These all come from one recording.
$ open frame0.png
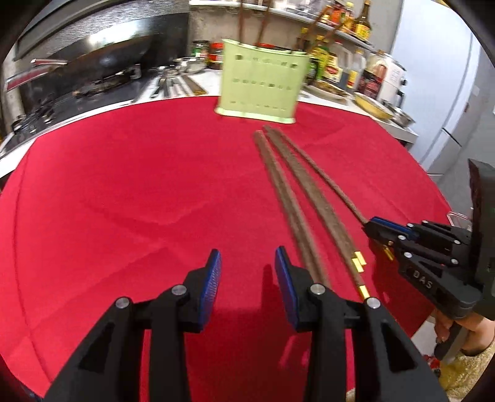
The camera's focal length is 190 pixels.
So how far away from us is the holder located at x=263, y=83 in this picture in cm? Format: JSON {"estimate_cm": 25.8}
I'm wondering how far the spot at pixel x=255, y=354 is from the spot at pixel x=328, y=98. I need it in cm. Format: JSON {"estimate_cm": 65.4}
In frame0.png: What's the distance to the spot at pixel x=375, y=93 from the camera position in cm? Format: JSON {"estimate_cm": 59.6}
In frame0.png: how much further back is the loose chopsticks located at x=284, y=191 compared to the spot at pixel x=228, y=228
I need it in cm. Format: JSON {"estimate_cm": 3.4}
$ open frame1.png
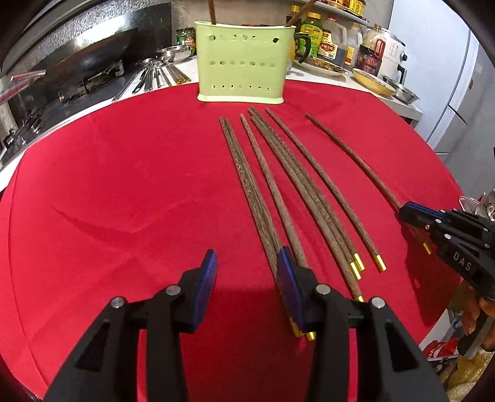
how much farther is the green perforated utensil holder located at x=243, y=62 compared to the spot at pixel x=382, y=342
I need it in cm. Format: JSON {"estimate_cm": 17.1}
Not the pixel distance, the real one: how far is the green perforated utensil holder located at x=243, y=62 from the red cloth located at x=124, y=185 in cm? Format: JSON {"estimate_cm": 22.6}
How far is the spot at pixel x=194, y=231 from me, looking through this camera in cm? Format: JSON {"estimate_cm": 14.3}
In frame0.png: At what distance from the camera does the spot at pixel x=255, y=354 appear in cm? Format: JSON {"estimate_cm": 10.4}
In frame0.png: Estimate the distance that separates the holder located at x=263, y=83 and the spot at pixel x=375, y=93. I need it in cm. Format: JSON {"estimate_cm": 72.3}
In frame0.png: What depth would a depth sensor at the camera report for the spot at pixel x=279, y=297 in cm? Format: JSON {"estimate_cm": 13.3}
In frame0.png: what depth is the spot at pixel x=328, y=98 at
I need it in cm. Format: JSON {"estimate_cm": 49.8}
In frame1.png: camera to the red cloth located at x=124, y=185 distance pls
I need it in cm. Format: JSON {"estimate_cm": 16.2}
